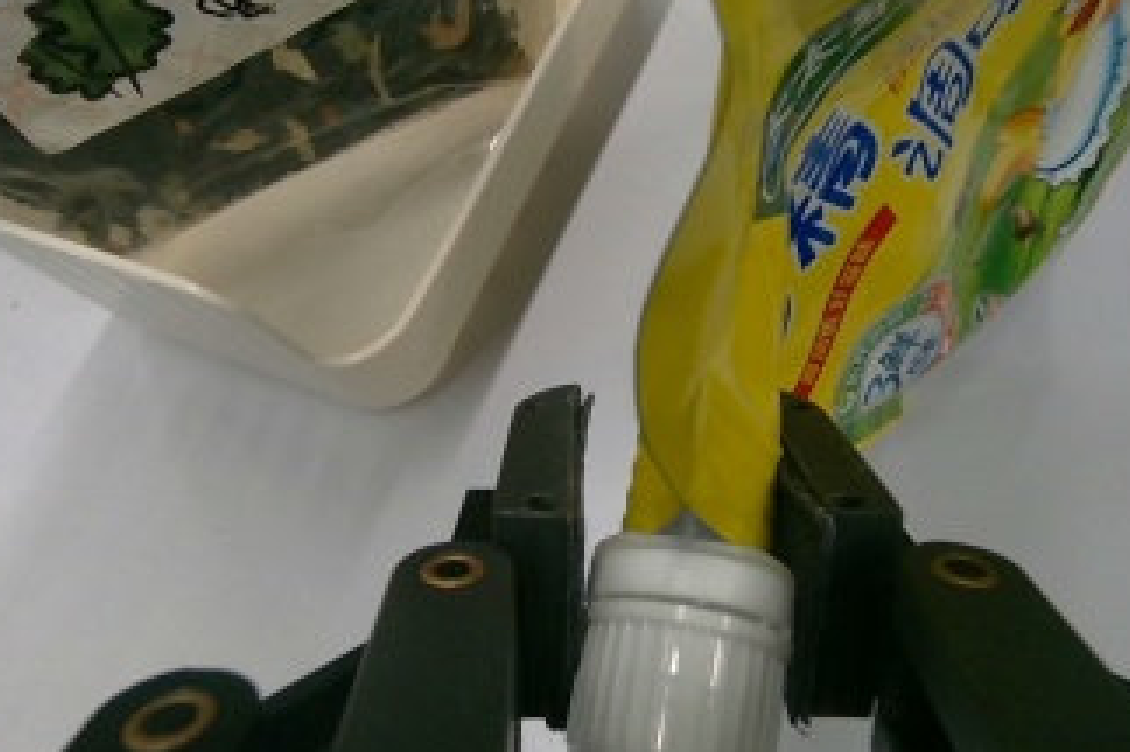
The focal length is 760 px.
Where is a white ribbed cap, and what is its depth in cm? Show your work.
Location: (680, 659)
Edges: (582, 648), (786, 679)
Size in the image = √((786 - 582)² + (679 - 648)²) = 206 px
True size ≈ 2.1 cm
Depth = focal length · true size / size in the image = 760 · 2.1 / 206 = 7.7 cm
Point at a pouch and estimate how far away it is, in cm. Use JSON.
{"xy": [890, 211], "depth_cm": 12.5}
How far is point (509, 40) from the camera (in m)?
0.239
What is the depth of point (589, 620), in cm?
8.1
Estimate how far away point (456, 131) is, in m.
0.259
